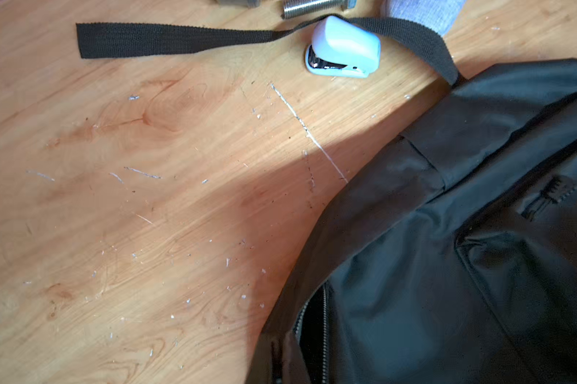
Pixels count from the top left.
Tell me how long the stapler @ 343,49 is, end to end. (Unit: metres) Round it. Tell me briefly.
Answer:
Taking its longest dimension, the stapler @ 343,49 measures about 0.06m.
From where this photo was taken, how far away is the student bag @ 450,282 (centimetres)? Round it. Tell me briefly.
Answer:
Relative to the camera, the student bag @ 450,282 sits at a depth of 22cm.
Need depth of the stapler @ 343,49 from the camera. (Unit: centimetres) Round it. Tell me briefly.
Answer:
The stapler @ 343,49 appears at a camera distance of 20cm.
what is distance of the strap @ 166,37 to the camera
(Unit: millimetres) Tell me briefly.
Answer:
From the lens, the strap @ 166,37 is about 219mm away.
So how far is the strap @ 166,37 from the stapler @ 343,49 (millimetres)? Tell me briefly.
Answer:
The straight-line distance between the strap @ 166,37 and the stapler @ 343,49 is 156mm.
